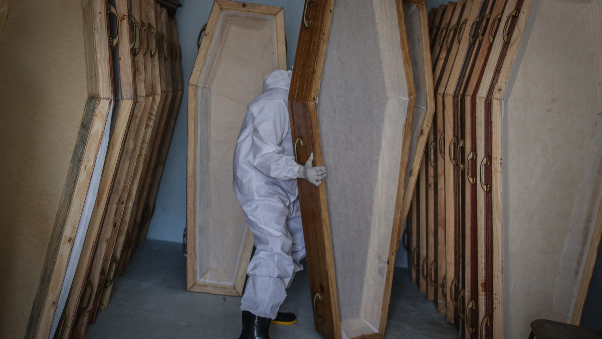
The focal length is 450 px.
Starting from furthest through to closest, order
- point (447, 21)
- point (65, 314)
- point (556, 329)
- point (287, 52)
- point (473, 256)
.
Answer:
1. point (287, 52)
2. point (447, 21)
3. point (473, 256)
4. point (65, 314)
5. point (556, 329)

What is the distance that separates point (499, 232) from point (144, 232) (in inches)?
88.9

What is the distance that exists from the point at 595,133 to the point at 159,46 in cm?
213

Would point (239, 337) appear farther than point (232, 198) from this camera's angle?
No

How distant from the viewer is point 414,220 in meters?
2.76

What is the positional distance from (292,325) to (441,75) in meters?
1.49

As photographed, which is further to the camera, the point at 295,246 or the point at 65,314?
the point at 295,246

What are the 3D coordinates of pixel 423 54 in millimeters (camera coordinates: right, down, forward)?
(601, -564, 2213)

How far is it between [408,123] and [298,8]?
1.35 meters

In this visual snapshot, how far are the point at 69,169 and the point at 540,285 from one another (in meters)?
1.89

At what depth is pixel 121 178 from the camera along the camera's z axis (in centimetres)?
198

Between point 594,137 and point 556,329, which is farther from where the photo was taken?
point 594,137

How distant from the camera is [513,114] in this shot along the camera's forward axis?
5.88 ft

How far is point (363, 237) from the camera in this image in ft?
6.57

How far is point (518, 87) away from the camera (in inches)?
70.3

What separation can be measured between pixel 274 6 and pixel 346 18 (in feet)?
2.93

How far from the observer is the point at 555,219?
1.88m

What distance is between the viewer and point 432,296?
2512 millimetres

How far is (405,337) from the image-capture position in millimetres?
2084

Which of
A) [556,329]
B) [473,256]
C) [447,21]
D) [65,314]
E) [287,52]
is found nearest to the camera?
[556,329]

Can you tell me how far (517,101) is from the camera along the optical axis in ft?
5.87

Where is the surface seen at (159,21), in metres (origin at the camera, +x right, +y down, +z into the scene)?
(-0.80, -0.84, 2.55)

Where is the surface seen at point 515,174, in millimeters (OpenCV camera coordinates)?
(862, 19, 1812)
